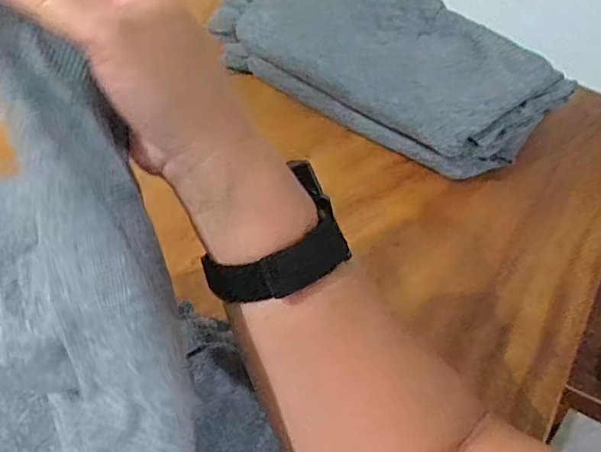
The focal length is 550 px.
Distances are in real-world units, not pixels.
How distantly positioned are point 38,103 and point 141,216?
62mm

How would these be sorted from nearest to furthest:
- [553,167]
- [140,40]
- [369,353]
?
1. [140,40]
2. [369,353]
3. [553,167]

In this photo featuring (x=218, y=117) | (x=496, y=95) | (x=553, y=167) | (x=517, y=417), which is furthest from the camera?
(x=553, y=167)

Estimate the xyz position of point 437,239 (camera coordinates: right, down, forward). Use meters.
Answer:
(0.119, 0.012, 0.487)

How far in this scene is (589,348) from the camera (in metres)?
0.695

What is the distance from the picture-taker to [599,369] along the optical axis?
694mm

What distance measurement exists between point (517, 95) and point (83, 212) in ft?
1.353

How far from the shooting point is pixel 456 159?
1.653 ft

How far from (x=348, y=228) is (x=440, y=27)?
262mm

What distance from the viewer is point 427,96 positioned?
1.646ft

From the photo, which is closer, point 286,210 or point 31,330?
point 286,210

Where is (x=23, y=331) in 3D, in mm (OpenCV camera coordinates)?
(-139, 53, 276)

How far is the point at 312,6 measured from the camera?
1.932 ft

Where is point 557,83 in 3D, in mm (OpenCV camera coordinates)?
(252, -140, 548)

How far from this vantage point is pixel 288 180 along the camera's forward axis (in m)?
0.252

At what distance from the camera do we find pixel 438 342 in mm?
417

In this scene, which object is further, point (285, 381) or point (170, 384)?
point (285, 381)

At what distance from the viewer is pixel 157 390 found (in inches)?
8.72

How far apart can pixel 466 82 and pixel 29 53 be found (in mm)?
403

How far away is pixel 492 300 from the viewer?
436 millimetres

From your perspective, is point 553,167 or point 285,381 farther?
point 553,167

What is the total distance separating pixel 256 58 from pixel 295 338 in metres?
0.407

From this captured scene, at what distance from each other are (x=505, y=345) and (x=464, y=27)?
0.335 metres
